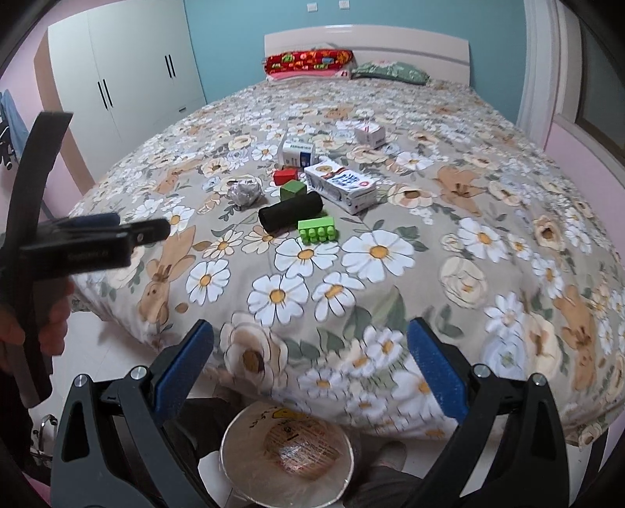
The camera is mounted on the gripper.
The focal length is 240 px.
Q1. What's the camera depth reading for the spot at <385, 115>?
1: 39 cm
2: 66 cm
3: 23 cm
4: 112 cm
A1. 2

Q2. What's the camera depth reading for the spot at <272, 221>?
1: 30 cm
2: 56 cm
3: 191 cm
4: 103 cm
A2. 1

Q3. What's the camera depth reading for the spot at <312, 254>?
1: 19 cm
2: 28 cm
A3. 2

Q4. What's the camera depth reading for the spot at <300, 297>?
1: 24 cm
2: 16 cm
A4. 1

